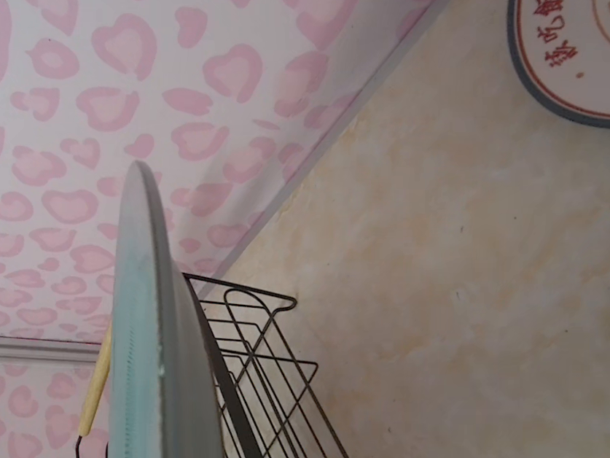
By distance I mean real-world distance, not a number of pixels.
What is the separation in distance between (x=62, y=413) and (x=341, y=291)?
633 mm

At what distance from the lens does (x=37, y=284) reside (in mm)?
710

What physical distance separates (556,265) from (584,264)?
1.5 cm

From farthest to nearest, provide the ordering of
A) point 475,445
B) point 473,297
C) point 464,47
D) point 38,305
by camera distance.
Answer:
point 38,305, point 464,47, point 473,297, point 475,445

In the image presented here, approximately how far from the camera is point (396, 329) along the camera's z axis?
1.507ft

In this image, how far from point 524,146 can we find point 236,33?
0.257 metres

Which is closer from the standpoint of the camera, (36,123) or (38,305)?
(36,123)

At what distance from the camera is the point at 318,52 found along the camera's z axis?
531 millimetres

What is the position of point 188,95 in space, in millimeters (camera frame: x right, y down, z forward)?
(-125, -130, 523)

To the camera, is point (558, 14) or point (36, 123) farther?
point (36, 123)

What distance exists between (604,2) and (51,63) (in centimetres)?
41.9

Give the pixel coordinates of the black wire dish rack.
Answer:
(291, 386)

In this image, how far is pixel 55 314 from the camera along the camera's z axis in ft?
2.583

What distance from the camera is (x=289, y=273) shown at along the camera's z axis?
600mm

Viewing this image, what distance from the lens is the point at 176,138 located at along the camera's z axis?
561 millimetres

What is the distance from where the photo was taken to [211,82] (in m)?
0.519

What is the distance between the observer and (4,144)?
0.500 metres

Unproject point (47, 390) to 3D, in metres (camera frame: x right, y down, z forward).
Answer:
(-0.490, 0.288, 0.828)
